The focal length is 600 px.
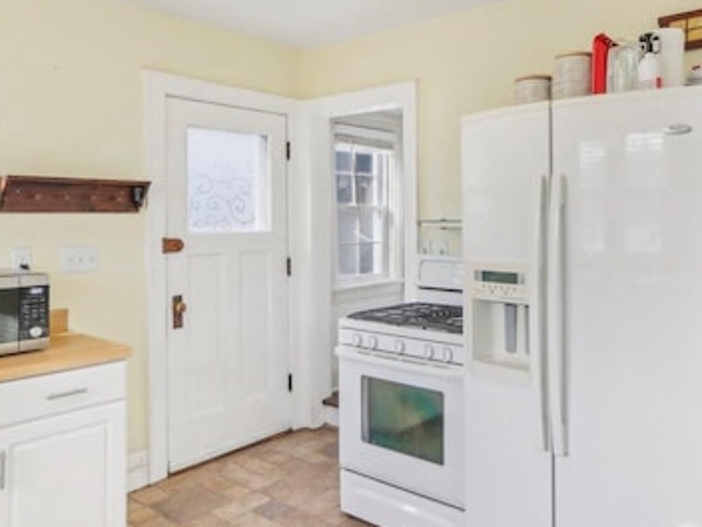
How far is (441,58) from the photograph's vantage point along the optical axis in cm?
318

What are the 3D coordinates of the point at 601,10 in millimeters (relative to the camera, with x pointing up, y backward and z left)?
(1154, -2511, -1141)

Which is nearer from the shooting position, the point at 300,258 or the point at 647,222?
the point at 647,222

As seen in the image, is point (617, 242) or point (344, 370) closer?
point (617, 242)

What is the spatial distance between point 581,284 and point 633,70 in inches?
29.8

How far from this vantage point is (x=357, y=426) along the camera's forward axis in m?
2.87

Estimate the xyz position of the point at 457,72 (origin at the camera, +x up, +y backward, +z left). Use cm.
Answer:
(103, -312, -58)

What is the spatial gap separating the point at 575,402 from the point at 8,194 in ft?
8.18

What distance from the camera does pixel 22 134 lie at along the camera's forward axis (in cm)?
294

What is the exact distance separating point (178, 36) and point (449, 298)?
205cm

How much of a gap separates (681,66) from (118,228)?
271cm

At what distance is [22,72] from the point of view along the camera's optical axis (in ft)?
9.55

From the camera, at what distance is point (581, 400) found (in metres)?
1.93

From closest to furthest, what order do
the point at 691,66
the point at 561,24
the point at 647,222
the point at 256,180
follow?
the point at 647,222, the point at 691,66, the point at 561,24, the point at 256,180

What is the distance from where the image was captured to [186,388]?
3.57m

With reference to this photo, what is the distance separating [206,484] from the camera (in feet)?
11.2

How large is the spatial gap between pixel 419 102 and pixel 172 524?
95.0 inches

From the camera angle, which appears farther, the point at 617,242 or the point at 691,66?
the point at 691,66

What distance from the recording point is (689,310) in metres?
1.67

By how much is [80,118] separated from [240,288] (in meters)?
1.24

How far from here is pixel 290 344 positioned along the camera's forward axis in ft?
13.2

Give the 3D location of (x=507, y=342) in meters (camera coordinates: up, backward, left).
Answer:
(-0.29, -2.21, -0.59)

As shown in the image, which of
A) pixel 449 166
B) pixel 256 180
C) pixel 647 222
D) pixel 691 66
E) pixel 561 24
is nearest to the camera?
pixel 647 222
